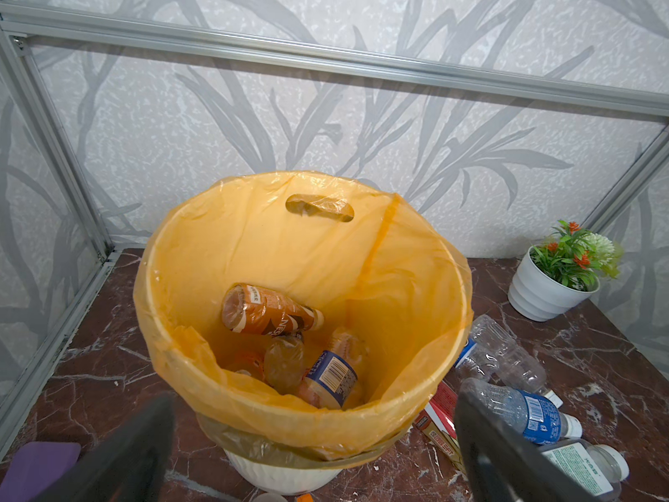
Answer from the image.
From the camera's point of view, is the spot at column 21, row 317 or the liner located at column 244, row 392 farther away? The spot at column 21, row 317 is further away.
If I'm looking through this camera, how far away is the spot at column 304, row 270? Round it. Roughly 0.42 m from the viewpoint.
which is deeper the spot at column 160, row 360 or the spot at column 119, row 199 The spot at column 119, row 199 is deeper.
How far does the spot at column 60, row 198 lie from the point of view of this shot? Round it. Depth: 0.50 m.
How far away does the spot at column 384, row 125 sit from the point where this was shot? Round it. It's about 0.56 m away.
